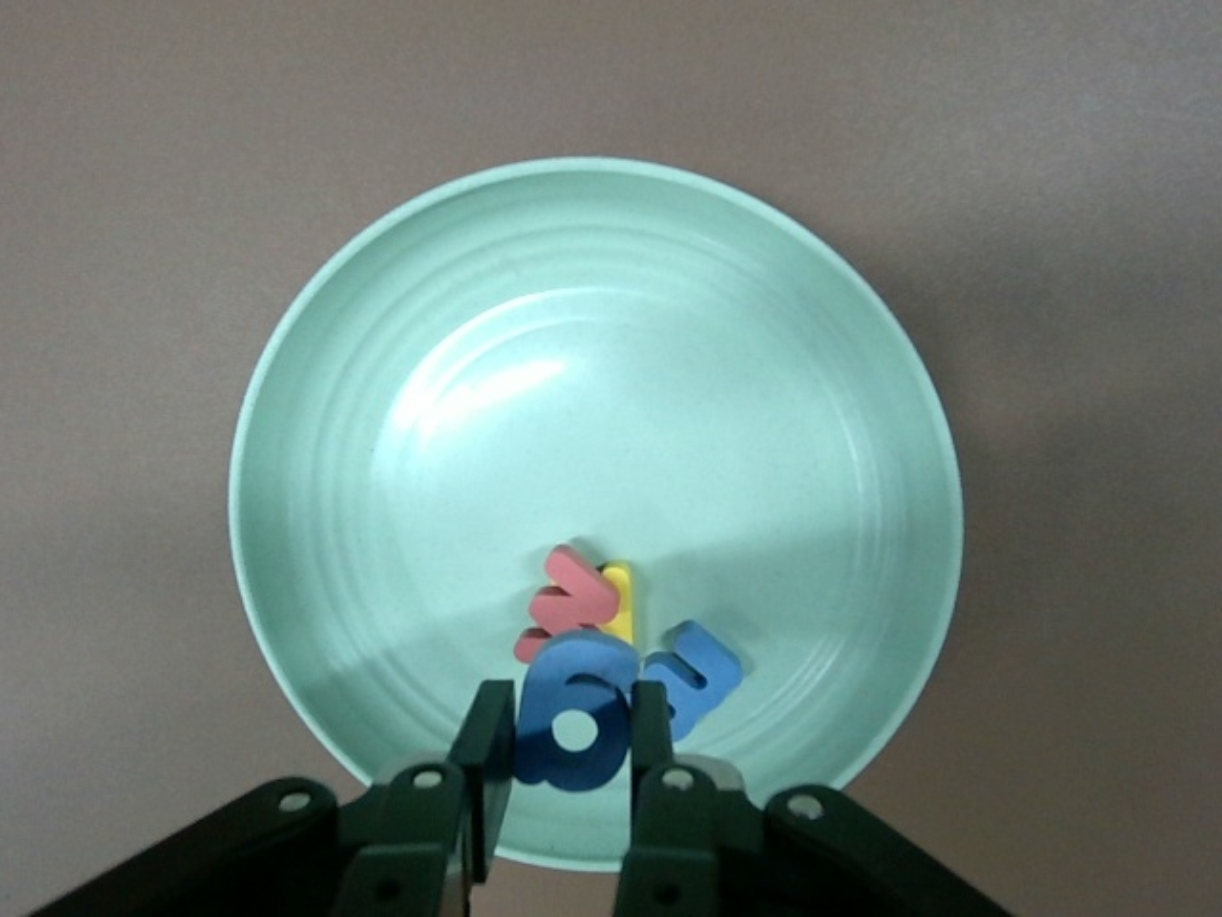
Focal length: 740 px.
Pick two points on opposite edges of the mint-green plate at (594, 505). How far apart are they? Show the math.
Physical size ≈ 19.4 cm
Edge pixels: (232, 457), (960, 496)
Size in the image = √((960 - 232)² + (496 - 457)²) = 729 px
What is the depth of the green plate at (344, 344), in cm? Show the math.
Physical size ≈ 19.4 cm
Edge pixels: (231, 455), (961, 498)
Size in the image = √((961 - 231)² + (498 - 455)²) = 731 px
Depth = focal length · physical size / size in the image = 740 · 19.4 / 731 = 19.6 cm
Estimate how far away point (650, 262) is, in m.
0.20
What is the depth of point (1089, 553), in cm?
21.6
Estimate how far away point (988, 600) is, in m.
0.22
